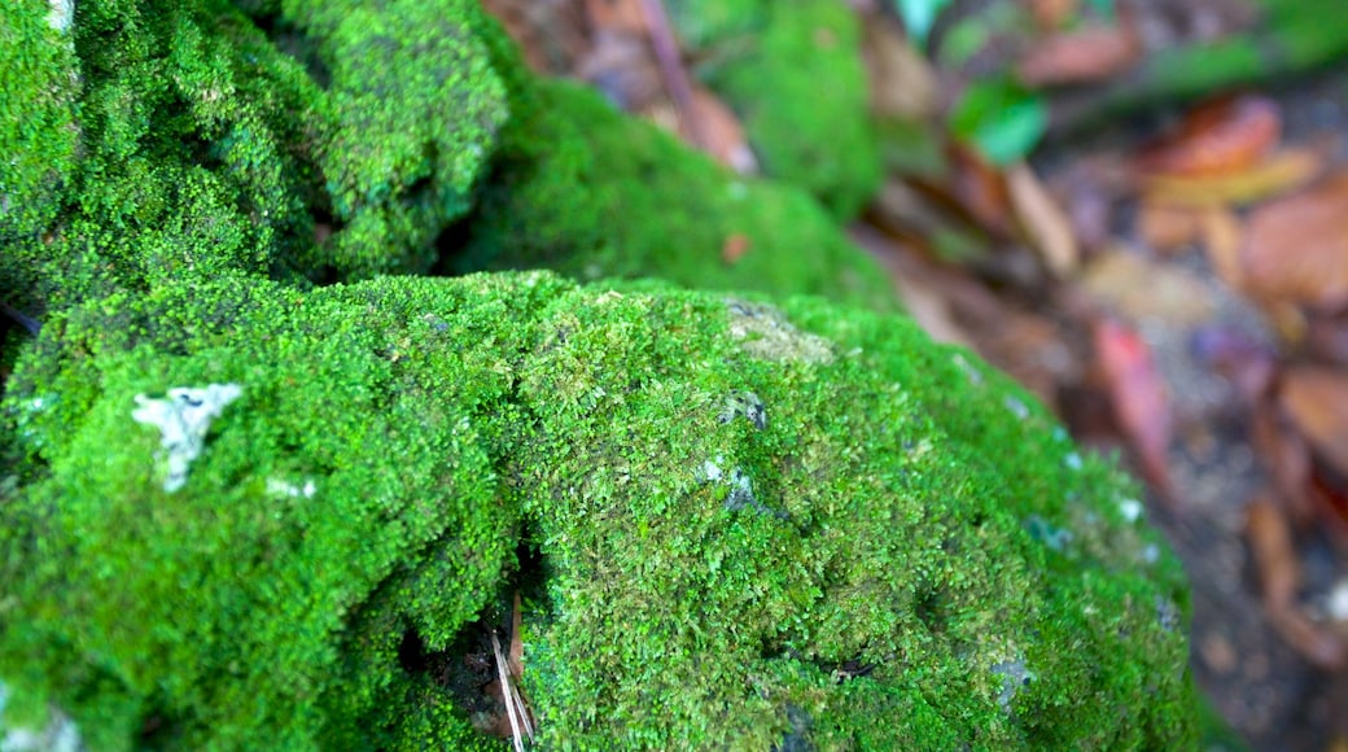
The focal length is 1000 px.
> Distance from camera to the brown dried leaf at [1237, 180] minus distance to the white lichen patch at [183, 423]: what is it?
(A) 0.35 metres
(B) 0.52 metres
A
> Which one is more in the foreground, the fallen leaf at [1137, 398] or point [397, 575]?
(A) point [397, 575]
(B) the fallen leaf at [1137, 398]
A
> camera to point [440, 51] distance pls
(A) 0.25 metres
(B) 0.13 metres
A
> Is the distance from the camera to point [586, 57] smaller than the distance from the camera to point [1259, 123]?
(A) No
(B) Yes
B
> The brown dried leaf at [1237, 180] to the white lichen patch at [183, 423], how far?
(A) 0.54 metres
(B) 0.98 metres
A
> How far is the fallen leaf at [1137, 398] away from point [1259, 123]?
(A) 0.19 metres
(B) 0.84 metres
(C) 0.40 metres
A
